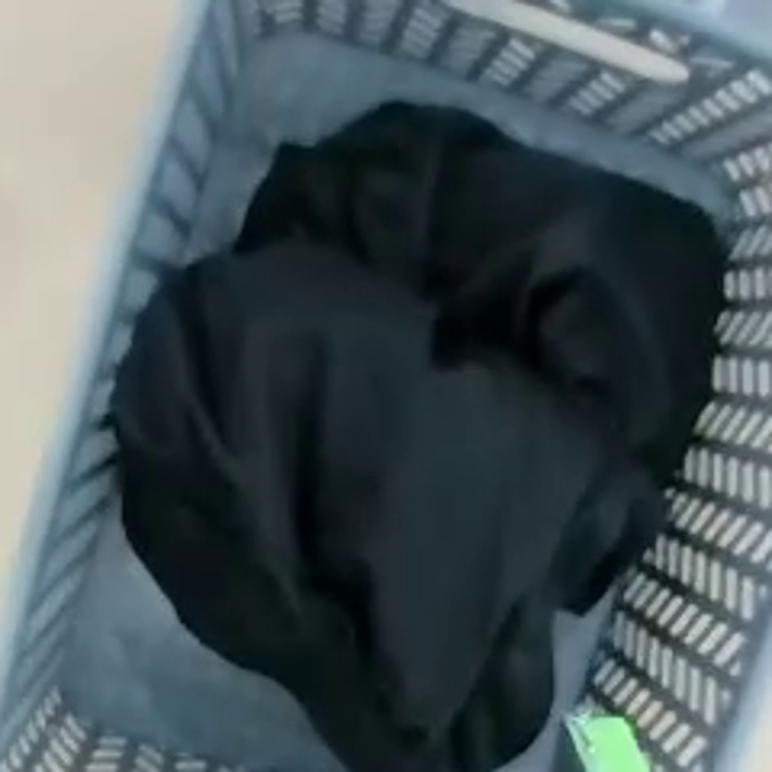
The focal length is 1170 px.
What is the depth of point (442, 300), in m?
0.39
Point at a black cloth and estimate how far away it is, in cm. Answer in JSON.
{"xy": [400, 413], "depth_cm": 32.1}
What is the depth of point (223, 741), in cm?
45.4
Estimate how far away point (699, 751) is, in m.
0.35
